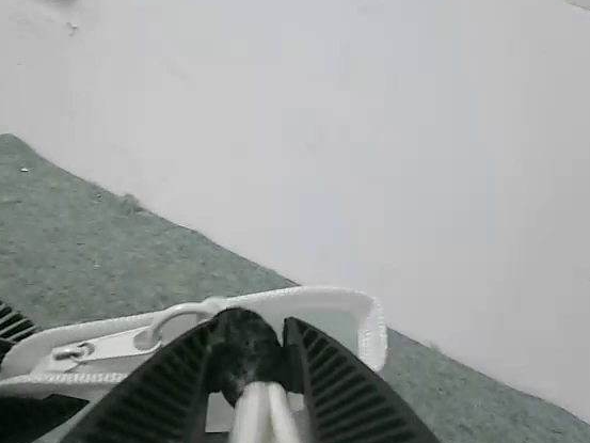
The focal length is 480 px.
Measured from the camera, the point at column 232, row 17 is 0.489 metres away.
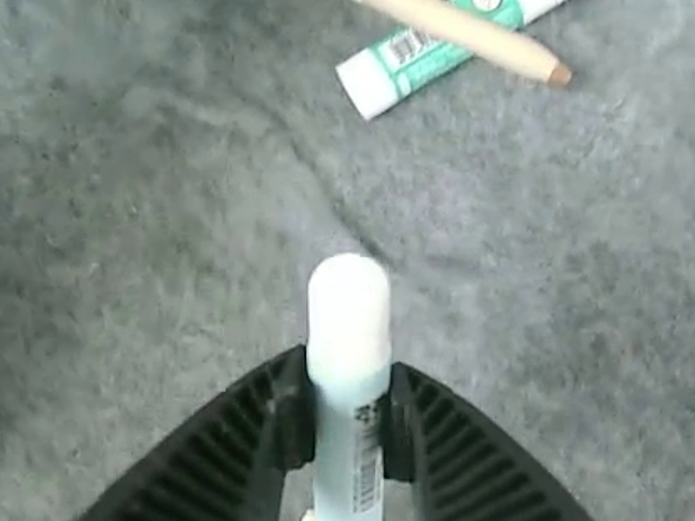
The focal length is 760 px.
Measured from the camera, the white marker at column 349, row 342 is 0.120 metres away.
